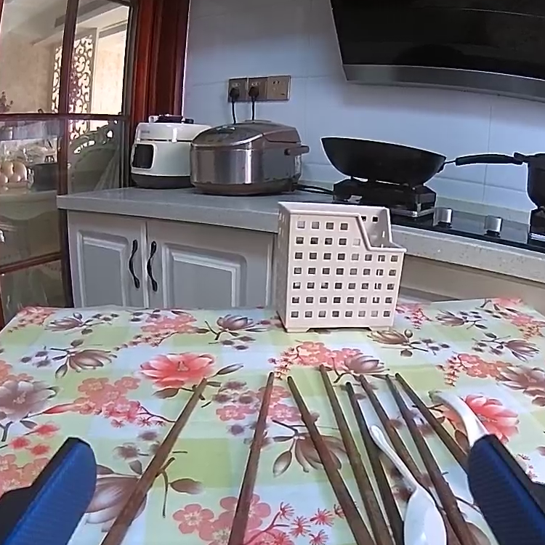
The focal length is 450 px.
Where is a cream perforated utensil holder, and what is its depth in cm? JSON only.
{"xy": [337, 269], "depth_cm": 51.9}
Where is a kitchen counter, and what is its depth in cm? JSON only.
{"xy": [496, 261], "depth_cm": 67.4}
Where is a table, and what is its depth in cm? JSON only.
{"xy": [52, 362], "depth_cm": 42.5}
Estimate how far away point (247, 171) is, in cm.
115.8
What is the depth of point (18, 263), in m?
1.319
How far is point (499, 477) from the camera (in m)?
0.090
